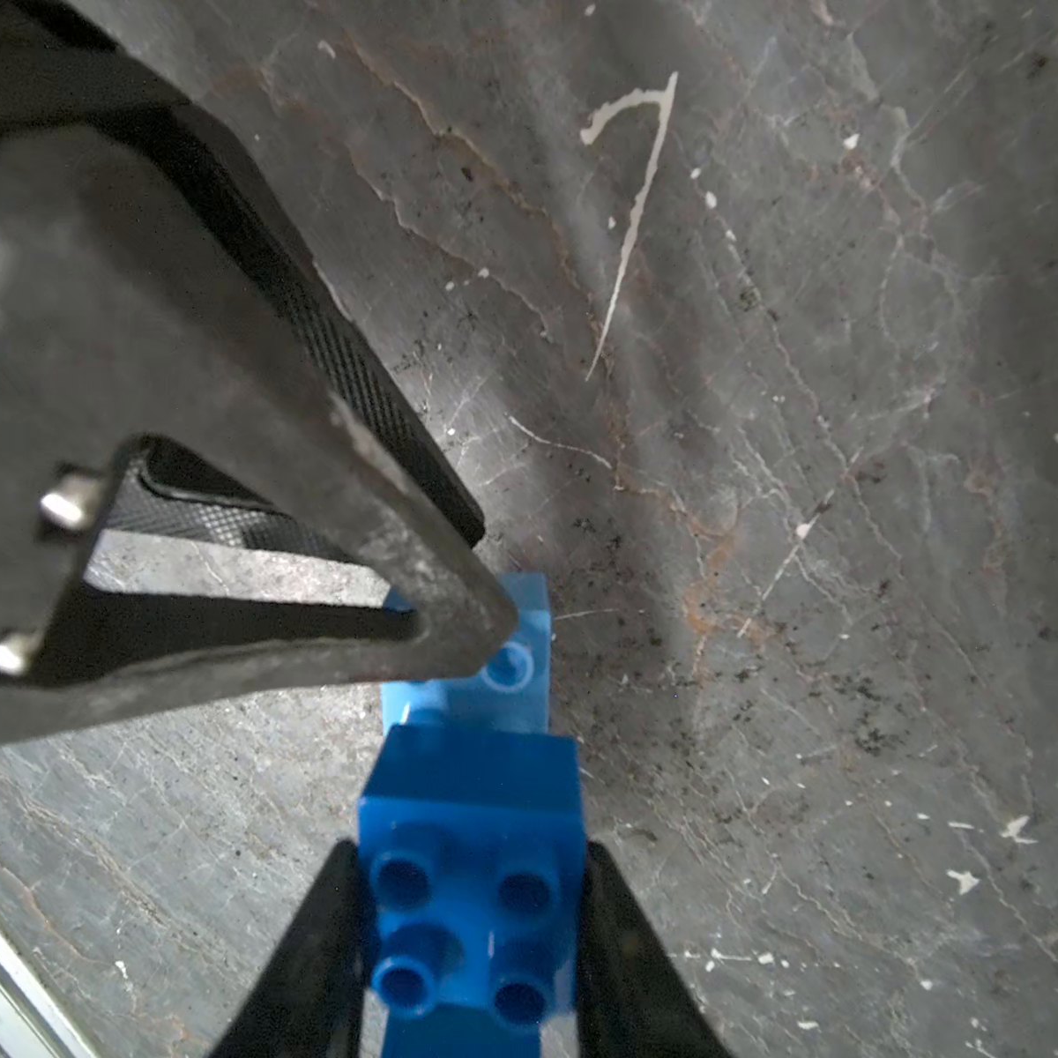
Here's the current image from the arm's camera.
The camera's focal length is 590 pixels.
Any idea how wide the blue brick seen at 471,828 is (mm)? Answer: 29 millimeters
i need the depth for the blue brick seen at 471,828
[mm] Answer: 81 millimeters
